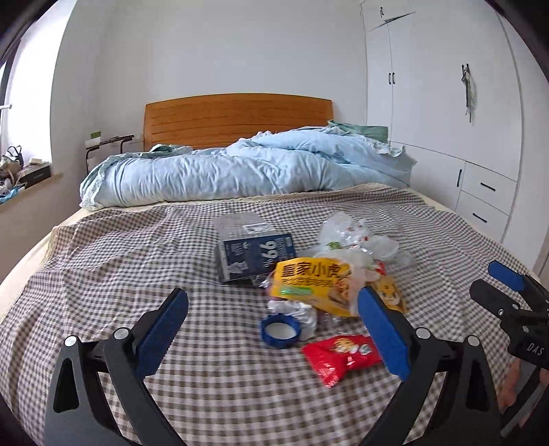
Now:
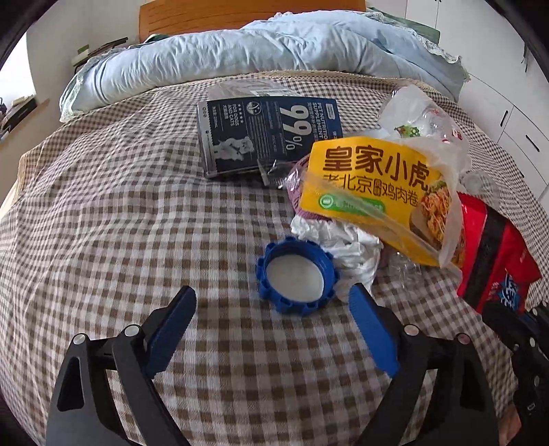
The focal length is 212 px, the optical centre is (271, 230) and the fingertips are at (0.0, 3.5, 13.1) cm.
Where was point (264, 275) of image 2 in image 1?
[263, 331]
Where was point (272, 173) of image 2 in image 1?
[257, 280]
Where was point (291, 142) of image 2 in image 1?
[267, 262]
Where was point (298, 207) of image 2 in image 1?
[270, 295]
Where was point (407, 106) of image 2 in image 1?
[333, 229]
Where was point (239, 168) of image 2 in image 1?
[240, 277]
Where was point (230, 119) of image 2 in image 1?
[235, 252]
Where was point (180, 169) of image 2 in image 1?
[203, 276]
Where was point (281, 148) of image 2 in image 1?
[261, 266]
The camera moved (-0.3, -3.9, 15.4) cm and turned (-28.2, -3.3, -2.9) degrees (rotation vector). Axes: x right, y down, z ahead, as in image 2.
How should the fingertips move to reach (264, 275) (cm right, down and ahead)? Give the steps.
Same point in image 1: (263, 331)
Lens distortion: too large to triangulate
Estimated depth ≈ 12.7 cm
Right of the camera = (x - centre x) · depth / focal length = (264 - 271) · 12.7 / 212 = -0.4 cm
Down from the camera = (y - centre y) · depth / focal length = (275 - 230) · 12.7 / 212 = 2.7 cm
Offset = (right, down, depth) - fingertips = (-0.4, 2.7, 12.7) - (0.0, 3.5, 13.1) = (-0.4, -0.8, -0.4) cm
Would closing now pinch that exact spot? yes
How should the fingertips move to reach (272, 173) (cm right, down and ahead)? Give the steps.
Same point in image 1: (257, 280)
Lens distortion: small
Corrected for the turn = (257, 280) rotated by (28.2, 3.3, 2.9) degrees = (270, 173)
Shift in x = 270 - 272 = -2 px, too small to triangulate
Estimated depth ≈ 16.7 cm
Right of the camera = (x - centre x) · depth / focal length = (272 - 271) · 16.7 / 212 = 0.1 cm
Down from the camera = (y - centre y) · depth / focal length = (173 - 230) · 16.7 / 212 = -4.5 cm
Offset = (right, down, depth) - fingertips = (0.1, -4.5, 16.7) - (0.0, 3.5, 13.1) = (0.1, -8.0, 3.6) cm
Would closing now pinch that exact spot? no
